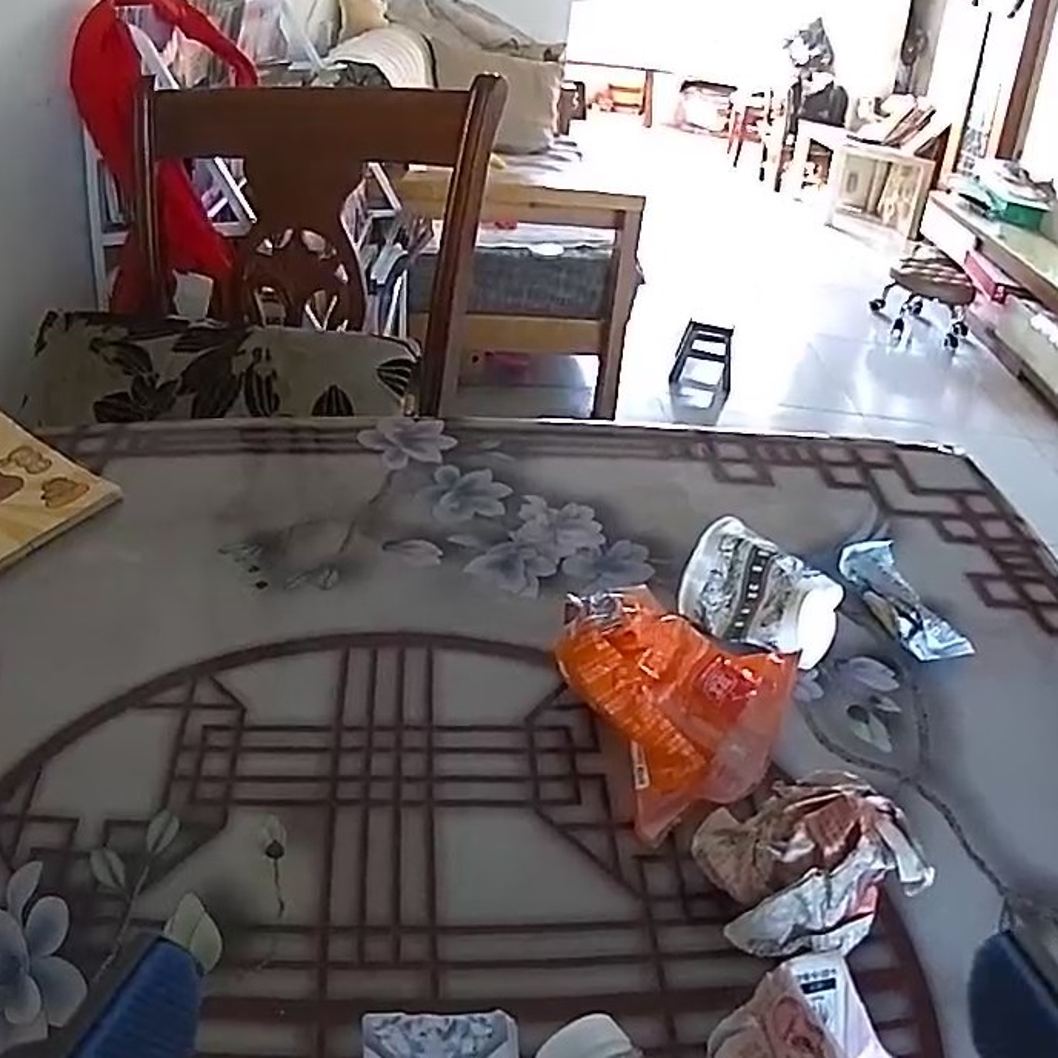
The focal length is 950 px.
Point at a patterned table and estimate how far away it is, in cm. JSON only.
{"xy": [317, 568], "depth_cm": 53.1}
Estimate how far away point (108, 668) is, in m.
0.451
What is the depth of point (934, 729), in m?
0.484
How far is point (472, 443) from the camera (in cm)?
65.2
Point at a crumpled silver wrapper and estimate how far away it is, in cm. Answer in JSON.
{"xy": [801, 852], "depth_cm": 34.9}
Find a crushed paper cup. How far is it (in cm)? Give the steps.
Location: (755, 598)
Edges: (690, 556), (831, 644)
Span in the image = √((831 - 690)² + (644 - 556)²) = 166 px
Actual span ≈ 9.2 cm
Depth = focal length · actual span / span in the image = 950 · 9.2 / 166 = 52.7 cm
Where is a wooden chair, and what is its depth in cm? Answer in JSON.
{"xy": [317, 245], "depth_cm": 93.5}
